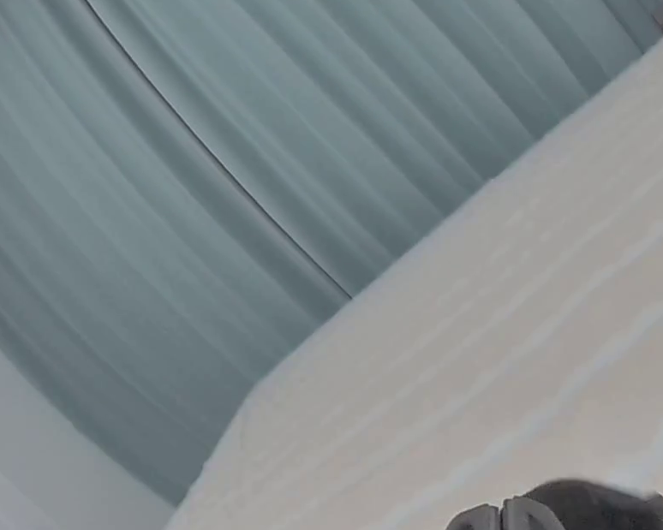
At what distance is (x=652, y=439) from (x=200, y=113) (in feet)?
5.05

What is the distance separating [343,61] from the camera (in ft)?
4.19

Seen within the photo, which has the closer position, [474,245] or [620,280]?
[620,280]

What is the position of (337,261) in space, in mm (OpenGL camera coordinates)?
(20, 11, -1477)

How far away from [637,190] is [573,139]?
39.9 cm

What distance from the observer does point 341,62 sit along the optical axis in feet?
4.21

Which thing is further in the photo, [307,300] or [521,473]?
[307,300]

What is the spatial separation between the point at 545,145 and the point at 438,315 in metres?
0.53

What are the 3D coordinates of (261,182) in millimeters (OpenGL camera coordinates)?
(-229, 260, -1469)

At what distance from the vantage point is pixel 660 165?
0.32m

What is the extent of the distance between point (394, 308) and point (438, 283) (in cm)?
12.0

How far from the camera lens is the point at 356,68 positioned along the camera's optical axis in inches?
50.17

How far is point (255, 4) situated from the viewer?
4.277 ft

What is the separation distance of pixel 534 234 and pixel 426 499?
323 millimetres

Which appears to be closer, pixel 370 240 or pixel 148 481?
pixel 370 240

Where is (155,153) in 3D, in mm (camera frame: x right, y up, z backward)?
(-616, 372, -1548)

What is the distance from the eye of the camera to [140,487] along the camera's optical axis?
2.21 metres

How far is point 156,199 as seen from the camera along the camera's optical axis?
1.60 m

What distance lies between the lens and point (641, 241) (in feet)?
0.84

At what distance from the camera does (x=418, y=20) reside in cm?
118.0

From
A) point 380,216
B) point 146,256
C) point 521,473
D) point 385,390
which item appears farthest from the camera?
point 146,256

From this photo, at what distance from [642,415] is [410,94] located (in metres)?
1.24

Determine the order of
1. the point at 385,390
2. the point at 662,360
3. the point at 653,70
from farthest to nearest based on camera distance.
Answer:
1. the point at 653,70
2. the point at 385,390
3. the point at 662,360
